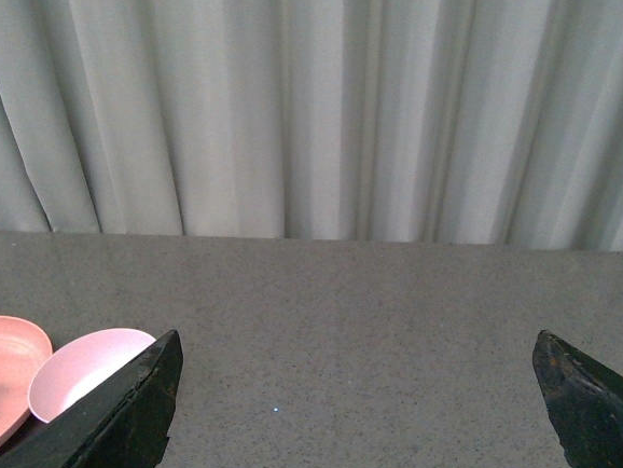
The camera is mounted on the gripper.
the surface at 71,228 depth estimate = 0.735 metres
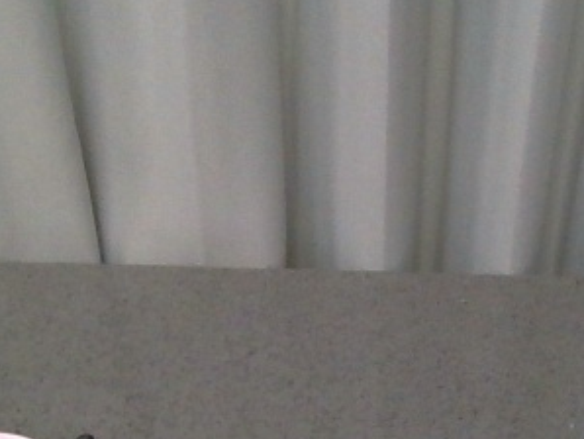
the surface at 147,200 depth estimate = 0.721 metres
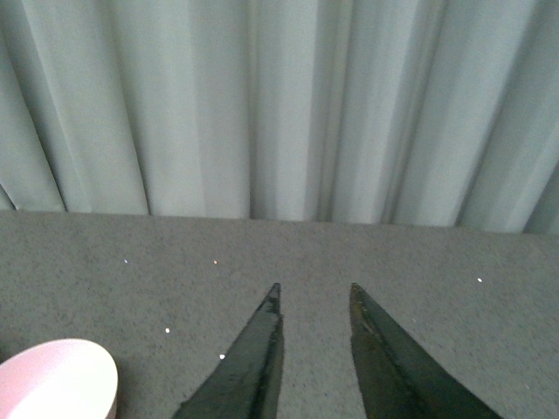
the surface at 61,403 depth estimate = 0.324 metres
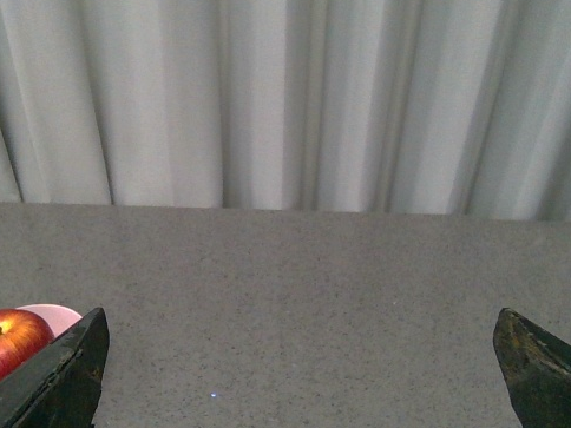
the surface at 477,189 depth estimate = 0.768 metres
